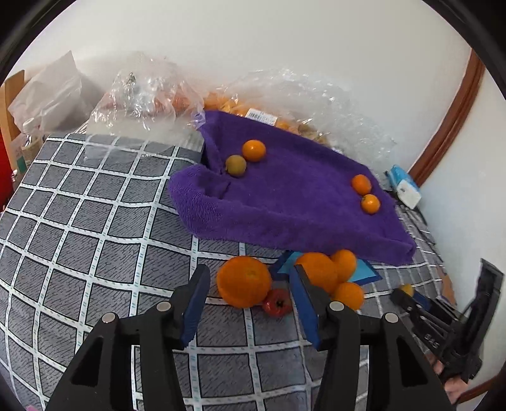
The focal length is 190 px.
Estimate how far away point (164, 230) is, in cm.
15.4
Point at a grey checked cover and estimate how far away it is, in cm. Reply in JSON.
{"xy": [94, 239], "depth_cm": 12.4}
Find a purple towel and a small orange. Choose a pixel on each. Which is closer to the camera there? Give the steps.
Purple towel: at (296, 200), depth ≈ 23.8 cm
Small orange: at (243, 280), depth ≈ 12.6 cm
Compare the depths: 12.6 < 23.8
Closer: small orange
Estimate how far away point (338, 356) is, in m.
0.048
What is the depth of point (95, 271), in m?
0.110
